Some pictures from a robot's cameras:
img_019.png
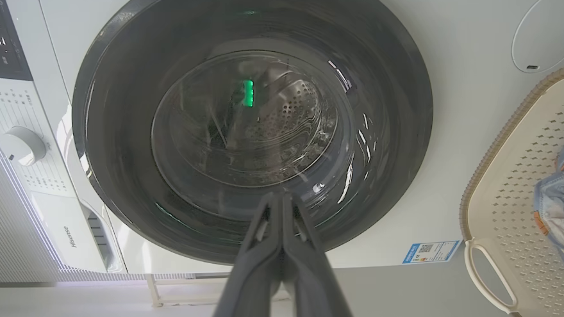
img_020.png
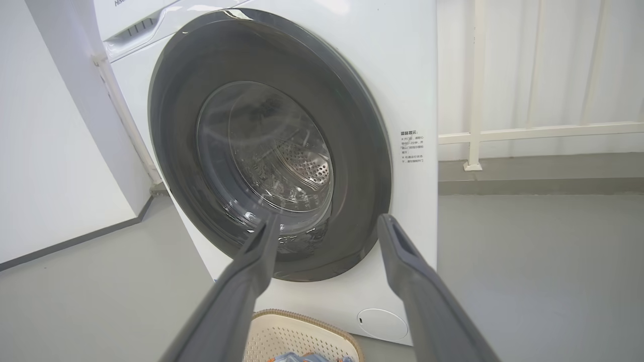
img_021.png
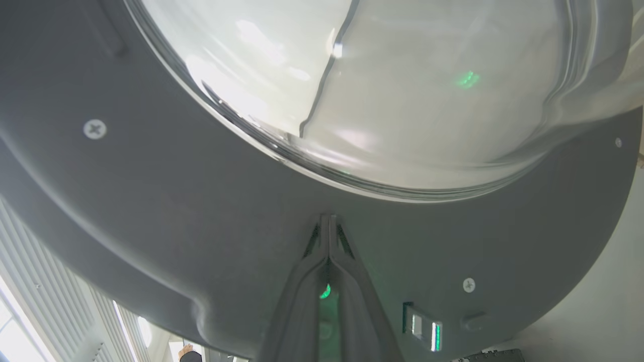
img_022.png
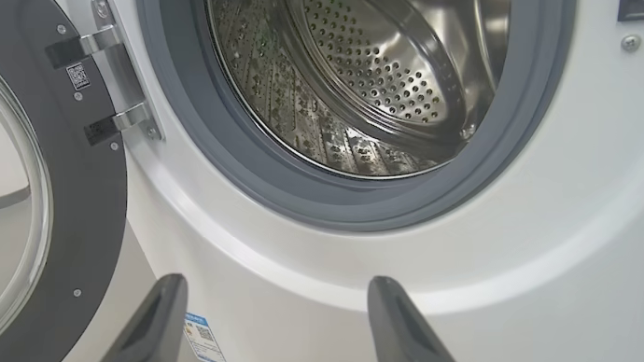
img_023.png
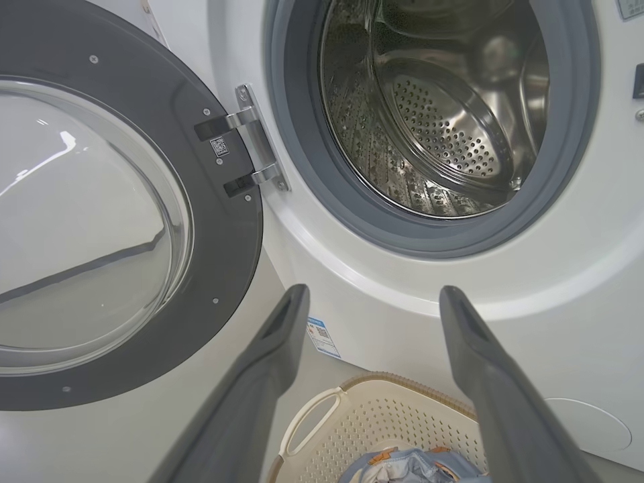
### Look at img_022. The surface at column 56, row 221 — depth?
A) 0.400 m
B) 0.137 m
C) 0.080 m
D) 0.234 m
A) 0.400 m

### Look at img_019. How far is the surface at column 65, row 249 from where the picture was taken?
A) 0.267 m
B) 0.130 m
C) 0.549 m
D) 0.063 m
C) 0.549 m

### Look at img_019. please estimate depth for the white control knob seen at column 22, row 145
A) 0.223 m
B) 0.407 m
B) 0.407 m

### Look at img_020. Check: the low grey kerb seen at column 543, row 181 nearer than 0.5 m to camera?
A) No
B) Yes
A) No

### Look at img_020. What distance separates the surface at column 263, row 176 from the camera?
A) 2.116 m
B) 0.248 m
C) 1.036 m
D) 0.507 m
D) 0.507 m

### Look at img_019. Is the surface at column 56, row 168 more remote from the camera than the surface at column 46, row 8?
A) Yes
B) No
A) Yes

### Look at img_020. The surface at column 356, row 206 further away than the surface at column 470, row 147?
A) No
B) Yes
A) No

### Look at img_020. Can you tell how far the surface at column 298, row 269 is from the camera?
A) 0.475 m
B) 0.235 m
A) 0.475 m

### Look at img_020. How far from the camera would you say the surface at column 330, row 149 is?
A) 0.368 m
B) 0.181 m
A) 0.368 m

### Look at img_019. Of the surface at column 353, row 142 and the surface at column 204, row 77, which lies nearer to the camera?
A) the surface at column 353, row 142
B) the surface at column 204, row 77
B) the surface at column 204, row 77

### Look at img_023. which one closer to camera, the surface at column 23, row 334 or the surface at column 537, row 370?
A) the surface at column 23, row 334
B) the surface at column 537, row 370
B) the surface at column 537, row 370

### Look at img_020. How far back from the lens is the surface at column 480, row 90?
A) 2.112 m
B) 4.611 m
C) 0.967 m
C) 0.967 m

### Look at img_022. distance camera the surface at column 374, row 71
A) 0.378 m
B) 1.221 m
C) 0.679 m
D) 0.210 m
C) 0.679 m

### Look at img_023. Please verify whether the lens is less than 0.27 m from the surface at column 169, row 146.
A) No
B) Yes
A) No

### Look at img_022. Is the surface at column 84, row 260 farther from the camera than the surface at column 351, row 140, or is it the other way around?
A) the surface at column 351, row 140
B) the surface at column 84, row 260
A) the surface at column 351, row 140

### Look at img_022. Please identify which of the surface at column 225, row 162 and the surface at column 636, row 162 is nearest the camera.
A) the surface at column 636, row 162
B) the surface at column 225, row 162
A) the surface at column 636, row 162

